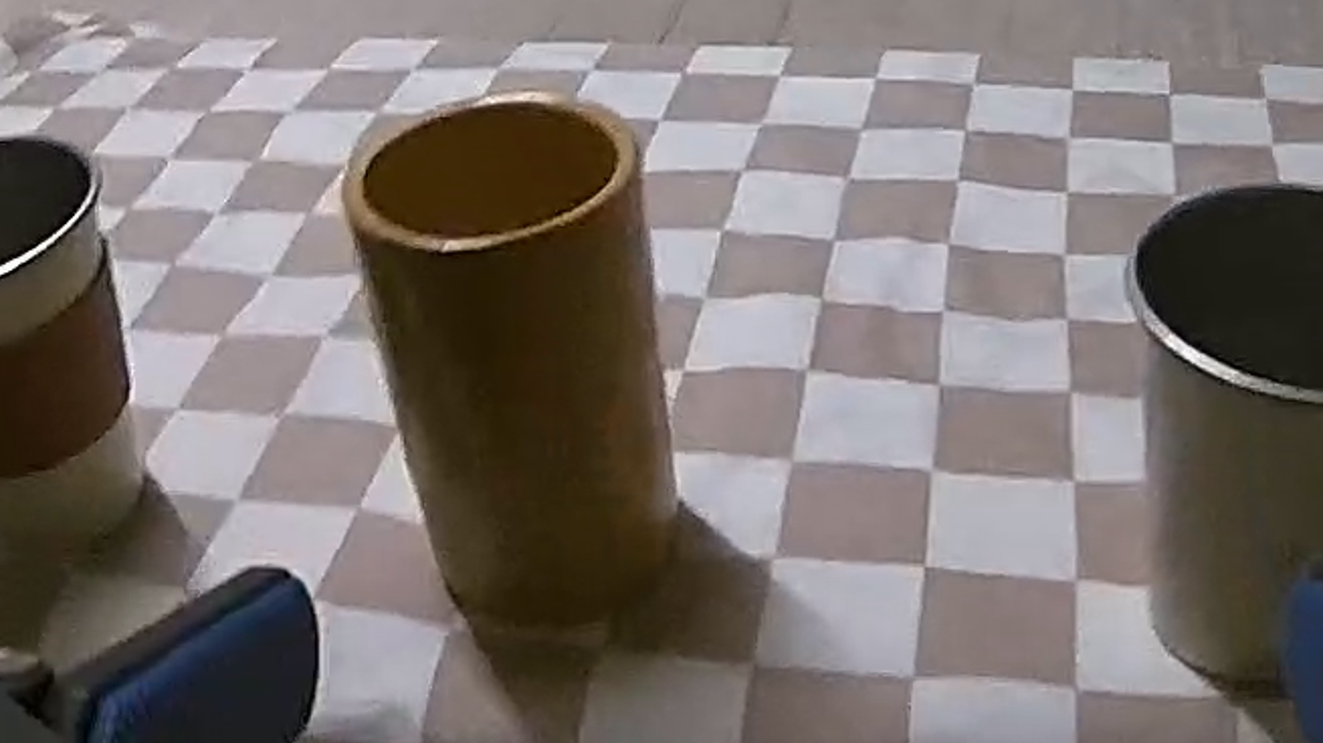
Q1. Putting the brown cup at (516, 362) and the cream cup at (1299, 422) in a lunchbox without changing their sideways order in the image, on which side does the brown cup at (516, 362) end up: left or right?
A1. left

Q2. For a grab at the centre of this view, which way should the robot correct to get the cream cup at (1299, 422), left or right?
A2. right

